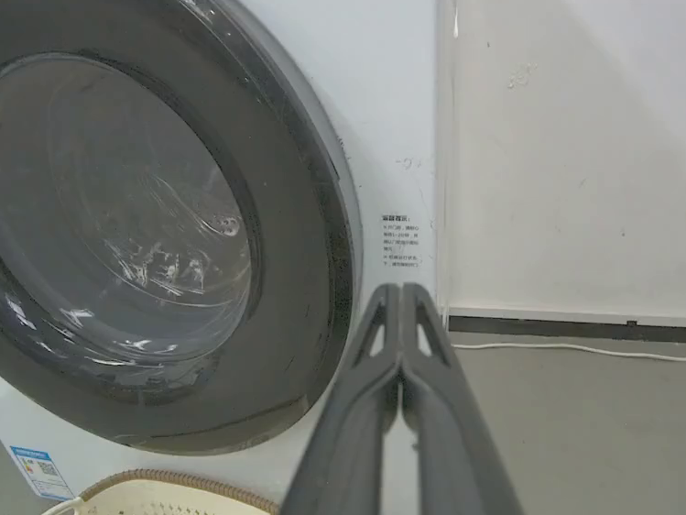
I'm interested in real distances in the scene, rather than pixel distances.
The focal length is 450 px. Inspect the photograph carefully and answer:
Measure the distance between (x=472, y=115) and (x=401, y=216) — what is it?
0.55m

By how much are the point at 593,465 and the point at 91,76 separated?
828mm

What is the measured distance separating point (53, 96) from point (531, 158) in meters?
0.73

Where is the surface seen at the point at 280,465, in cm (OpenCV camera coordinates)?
(-7.4, 24.6, 53.3)

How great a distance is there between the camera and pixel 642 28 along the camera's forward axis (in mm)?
686

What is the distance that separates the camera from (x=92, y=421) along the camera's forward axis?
51.5 cm

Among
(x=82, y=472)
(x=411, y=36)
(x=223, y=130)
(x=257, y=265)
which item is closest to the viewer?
(x=411, y=36)

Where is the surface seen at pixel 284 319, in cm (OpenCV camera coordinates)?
(-4.9, 5.2, 38.5)

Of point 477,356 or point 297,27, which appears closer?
point 297,27

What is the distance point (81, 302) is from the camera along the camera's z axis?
534 mm

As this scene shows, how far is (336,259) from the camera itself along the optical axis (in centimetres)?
33.7

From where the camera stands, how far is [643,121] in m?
0.74

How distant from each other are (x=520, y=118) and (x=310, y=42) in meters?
0.59

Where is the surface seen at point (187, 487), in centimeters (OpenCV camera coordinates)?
(-19.3, 28.5, 56.6)

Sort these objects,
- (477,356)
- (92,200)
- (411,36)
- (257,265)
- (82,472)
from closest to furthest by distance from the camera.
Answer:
(411,36), (257,265), (92,200), (82,472), (477,356)

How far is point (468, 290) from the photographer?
0.98 m

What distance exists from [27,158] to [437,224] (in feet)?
1.33

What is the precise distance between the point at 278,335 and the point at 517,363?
0.68m

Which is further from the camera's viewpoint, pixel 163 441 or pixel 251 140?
pixel 163 441

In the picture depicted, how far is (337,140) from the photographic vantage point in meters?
0.34

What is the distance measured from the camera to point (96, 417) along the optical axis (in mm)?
511

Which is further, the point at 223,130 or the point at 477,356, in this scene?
the point at 477,356

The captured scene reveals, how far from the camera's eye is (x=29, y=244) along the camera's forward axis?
515 millimetres
